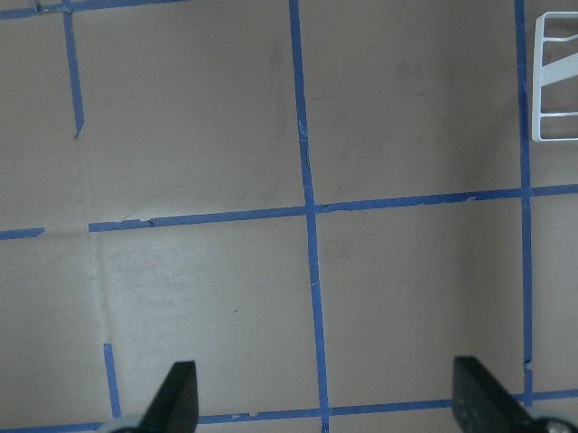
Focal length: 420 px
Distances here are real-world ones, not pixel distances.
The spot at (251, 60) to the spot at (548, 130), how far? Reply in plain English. Straight-line distance, the spot at (251, 60) to the spot at (548, 130): 32.7 centimetres.
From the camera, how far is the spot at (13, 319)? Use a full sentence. From the look of it, the spot at (13, 319) is 48.6 centimetres from the camera.
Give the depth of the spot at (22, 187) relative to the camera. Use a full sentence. The z-distance from the camera to the spot at (22, 187) is 46.8 centimetres.
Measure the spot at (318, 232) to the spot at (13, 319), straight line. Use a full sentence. Measured point to point, the spot at (318, 232) and the spot at (13, 319) are 36.7 centimetres apart.
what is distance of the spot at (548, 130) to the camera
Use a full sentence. Along the camera's viewing axis, the spot at (548, 130) is 44.9 centimetres out.
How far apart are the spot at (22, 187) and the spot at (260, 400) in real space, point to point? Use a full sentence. distance from the spot at (22, 187) to the spot at (260, 400) is roughly 36.4 centimetres
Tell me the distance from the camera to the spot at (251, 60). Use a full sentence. The spot at (251, 60) appears at a camera distance of 44.9 centimetres.
